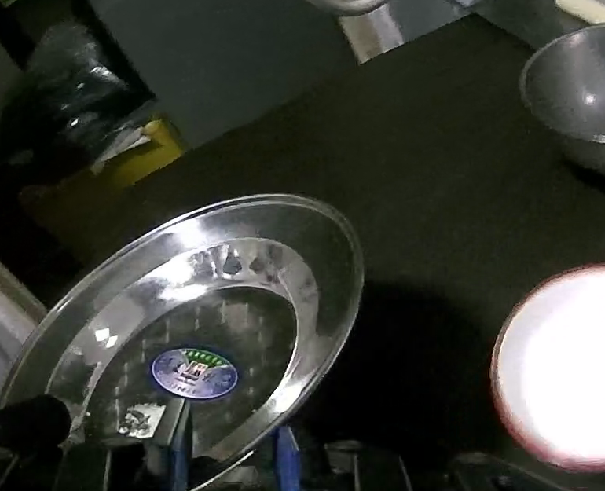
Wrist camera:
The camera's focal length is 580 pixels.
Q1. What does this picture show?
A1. A shiny metal plate is tilted up near a robot's gripper above a dark surface, with a grey bowl and a white, red-rimmed round dish to the right.

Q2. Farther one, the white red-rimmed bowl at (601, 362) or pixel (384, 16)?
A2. pixel (384, 16)

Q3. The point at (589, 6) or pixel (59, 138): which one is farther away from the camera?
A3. pixel (59, 138)

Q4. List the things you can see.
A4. A shiny metal plate with an oval sticker, a dark grey bowl, a white round dish with a red rim, parts of a gripper, a black plastic bag and something yellow.

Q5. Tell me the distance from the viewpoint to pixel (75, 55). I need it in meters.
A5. 1.640 m

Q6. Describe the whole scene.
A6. A wrist or gripper camera looks over a dark surface, with a shiny, tilted metal plate bearing a blue oval sticker close to the gripper at the lower left. On the right are a grey bowl and a very bright white round dish with a red edge. The background is dim, with what looks like a black plastic bag and a yellow object at the upper left.

